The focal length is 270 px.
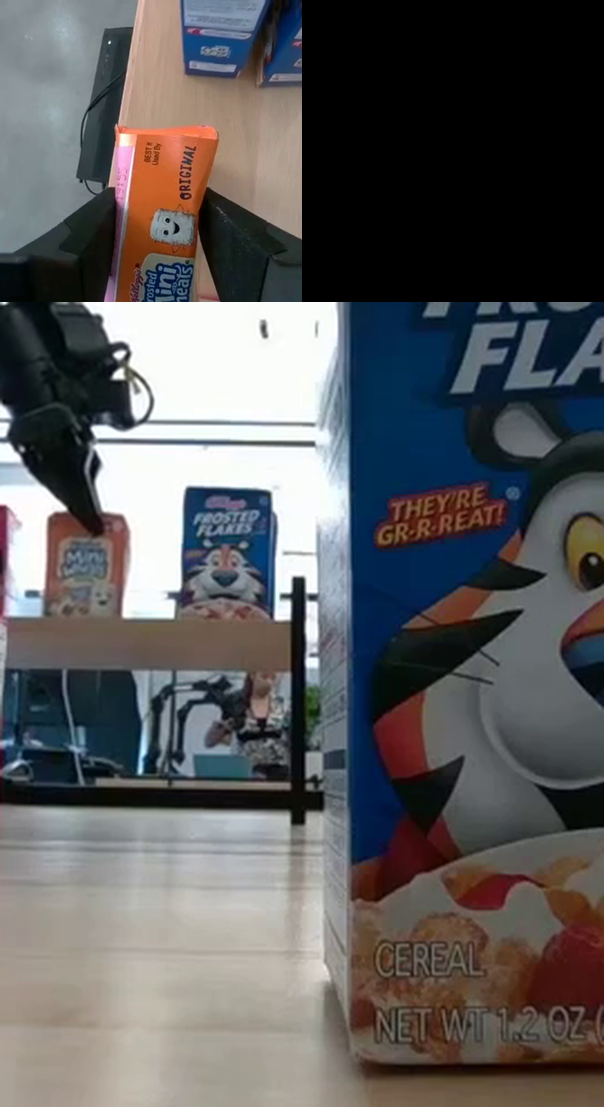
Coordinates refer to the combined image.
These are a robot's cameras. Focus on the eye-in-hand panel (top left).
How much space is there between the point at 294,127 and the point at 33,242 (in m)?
0.20

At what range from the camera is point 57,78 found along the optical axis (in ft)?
4.58

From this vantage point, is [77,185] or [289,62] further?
[77,185]

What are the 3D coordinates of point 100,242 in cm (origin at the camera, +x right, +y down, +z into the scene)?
(-1.4, 2.6, 7.5)

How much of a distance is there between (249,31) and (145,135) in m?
0.10

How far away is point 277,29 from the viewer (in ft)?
0.53

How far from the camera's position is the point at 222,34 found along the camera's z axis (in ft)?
0.52

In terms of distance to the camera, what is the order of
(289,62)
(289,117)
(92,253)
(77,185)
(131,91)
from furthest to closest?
1. (77,185)
2. (131,91)
3. (289,117)
4. (289,62)
5. (92,253)

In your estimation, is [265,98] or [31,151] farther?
[31,151]

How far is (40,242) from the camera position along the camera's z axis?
0.199ft

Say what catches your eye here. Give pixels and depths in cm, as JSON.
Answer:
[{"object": "orange box", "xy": [160, 210], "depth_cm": 8.7}]

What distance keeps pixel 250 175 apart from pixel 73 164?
1.21m

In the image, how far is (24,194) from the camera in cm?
134.0

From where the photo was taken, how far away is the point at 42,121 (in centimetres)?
137.7

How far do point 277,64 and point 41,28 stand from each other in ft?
5.17

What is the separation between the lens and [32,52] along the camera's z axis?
144.1cm

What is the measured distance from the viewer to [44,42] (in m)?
1.44

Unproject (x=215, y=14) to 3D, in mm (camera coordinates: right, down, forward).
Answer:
(33, -70, 142)
